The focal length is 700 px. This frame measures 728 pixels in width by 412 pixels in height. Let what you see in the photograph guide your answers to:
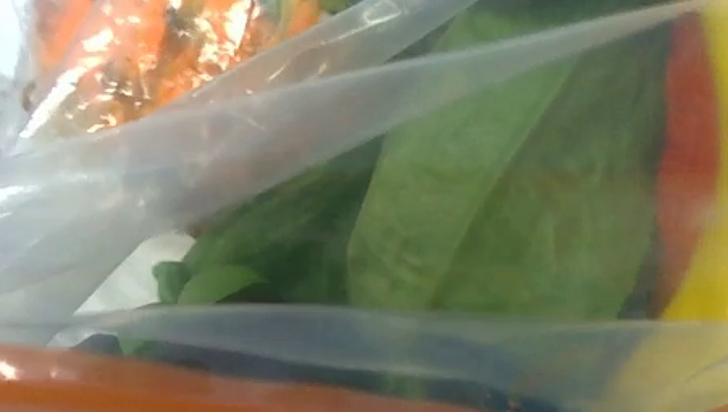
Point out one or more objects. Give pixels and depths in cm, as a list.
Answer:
- green leaf (488, 191): 16.0 cm

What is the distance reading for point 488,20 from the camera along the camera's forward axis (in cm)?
17.2

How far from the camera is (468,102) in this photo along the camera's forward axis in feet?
0.550

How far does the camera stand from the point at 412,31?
0.179 metres

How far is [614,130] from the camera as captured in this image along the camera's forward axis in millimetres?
158

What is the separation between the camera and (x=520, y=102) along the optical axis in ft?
0.532

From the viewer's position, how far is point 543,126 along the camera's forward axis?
0.159 metres

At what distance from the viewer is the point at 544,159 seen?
0.159m

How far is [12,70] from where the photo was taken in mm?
368
